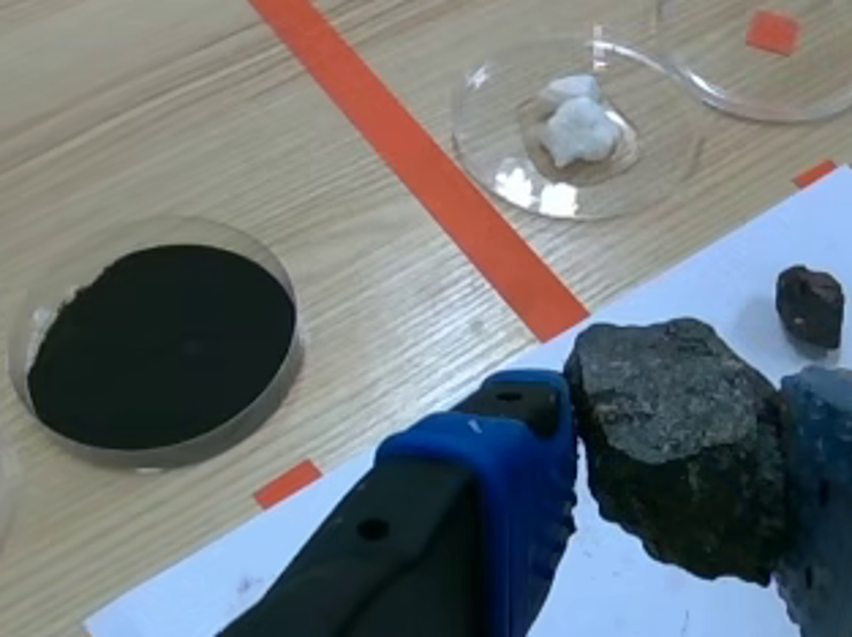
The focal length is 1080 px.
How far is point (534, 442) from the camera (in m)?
0.130
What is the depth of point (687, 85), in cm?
41.1
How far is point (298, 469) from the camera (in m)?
0.323
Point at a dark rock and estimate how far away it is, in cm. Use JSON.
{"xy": [684, 428], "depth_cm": 14.5}
